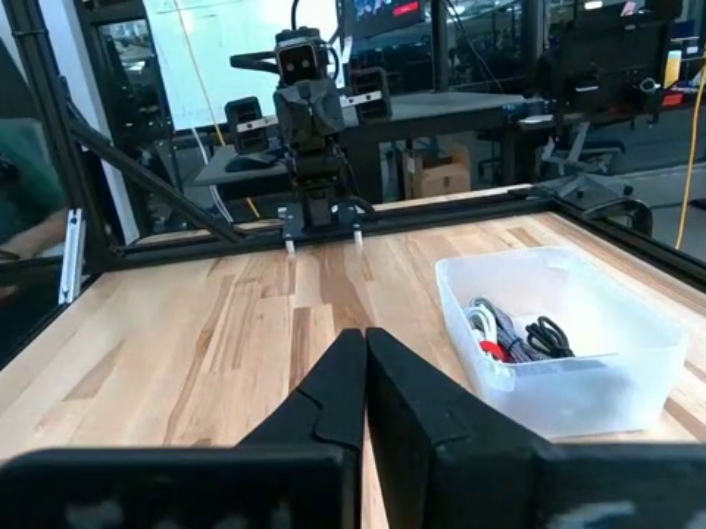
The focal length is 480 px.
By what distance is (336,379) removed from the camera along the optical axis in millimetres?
77

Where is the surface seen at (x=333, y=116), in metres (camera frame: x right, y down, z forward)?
(-0.023, -0.168, 0.541)

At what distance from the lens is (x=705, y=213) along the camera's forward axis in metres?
3.024

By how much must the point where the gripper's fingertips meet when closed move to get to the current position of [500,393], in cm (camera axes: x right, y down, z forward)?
(9.3, 6.6, 21.2)

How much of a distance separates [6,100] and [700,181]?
420.1 centimetres

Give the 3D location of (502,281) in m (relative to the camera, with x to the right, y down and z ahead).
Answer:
(0.147, 0.017, 0.484)

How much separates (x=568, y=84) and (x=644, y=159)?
1.533m

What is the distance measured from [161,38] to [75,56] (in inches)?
28.99

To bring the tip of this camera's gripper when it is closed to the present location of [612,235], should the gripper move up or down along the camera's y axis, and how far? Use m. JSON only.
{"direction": "up", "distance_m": 0.056}

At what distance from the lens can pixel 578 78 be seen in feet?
7.031

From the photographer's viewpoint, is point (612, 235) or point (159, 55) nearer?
point (612, 235)

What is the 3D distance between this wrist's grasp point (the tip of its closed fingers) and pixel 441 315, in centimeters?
40.6

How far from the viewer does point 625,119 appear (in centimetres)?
224.7

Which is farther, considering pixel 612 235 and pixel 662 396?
pixel 612 235

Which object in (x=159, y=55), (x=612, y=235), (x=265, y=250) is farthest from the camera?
(x=159, y=55)

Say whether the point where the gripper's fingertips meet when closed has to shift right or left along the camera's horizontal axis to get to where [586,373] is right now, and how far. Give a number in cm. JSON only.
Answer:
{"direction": "right", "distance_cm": 14.4}

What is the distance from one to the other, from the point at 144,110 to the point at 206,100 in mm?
699

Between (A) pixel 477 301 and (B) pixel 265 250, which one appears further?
(B) pixel 265 250

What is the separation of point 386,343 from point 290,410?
0.110ft

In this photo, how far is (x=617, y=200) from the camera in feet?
2.197

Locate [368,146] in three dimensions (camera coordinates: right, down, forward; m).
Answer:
(0.034, -0.275, 1.115)

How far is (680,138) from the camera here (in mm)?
3283

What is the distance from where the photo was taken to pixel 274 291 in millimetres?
605

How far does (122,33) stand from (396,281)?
3.228m

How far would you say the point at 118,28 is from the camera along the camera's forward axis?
9.778 ft

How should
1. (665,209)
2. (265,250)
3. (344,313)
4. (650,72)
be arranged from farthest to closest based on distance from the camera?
(665,209) > (650,72) > (265,250) > (344,313)

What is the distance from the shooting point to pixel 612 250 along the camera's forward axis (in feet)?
2.016
